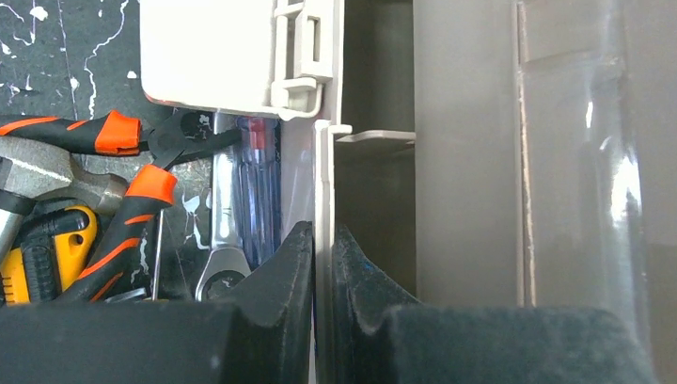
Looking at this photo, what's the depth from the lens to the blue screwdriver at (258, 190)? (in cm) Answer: 21.4 centimeters
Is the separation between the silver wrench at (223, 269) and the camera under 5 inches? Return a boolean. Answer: false
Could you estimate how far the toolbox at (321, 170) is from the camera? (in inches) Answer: 4.8 inches
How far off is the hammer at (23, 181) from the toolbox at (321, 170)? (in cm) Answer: 13.8 centimeters
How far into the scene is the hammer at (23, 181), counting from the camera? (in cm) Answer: 16.9 centimeters
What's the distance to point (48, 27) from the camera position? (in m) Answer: 0.191 meters
